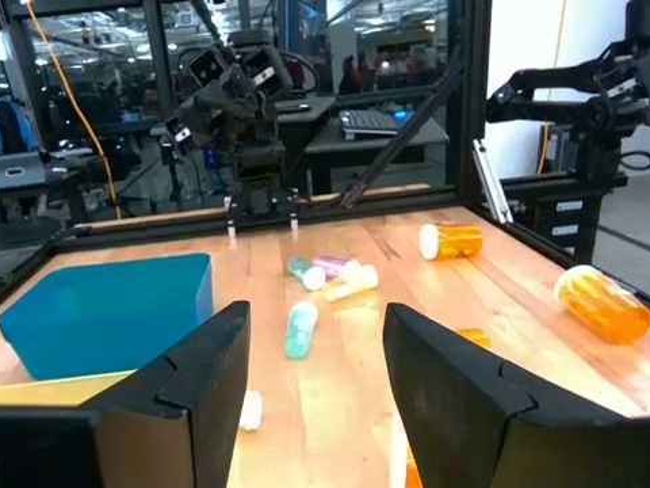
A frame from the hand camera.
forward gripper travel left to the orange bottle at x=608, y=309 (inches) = 10
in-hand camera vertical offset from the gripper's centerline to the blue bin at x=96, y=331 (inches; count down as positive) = +6
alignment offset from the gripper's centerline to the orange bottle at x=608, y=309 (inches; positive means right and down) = (+11, +5)
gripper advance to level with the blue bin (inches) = 10
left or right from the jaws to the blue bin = left
